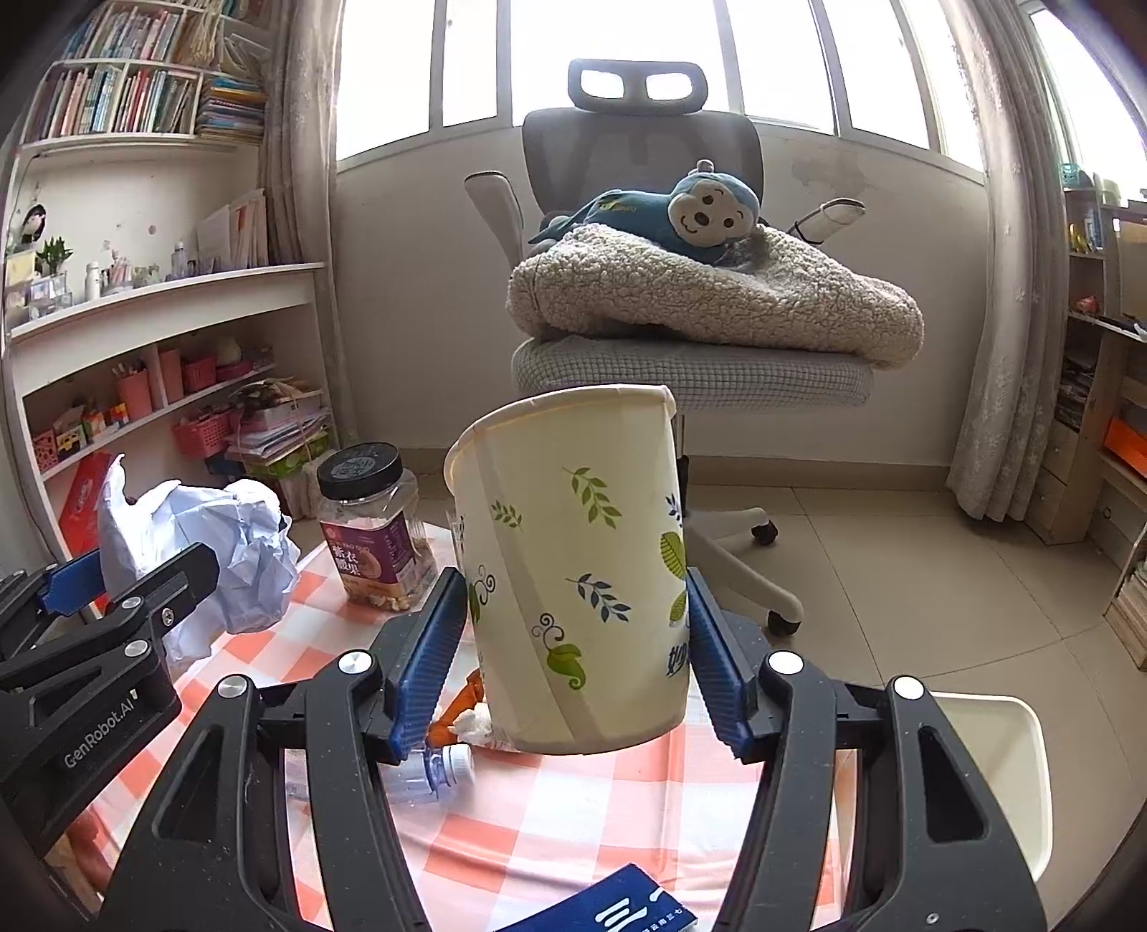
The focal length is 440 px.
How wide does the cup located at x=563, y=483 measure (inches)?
about 2.1 inches
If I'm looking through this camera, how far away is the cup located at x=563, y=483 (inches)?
about 3.7 inches
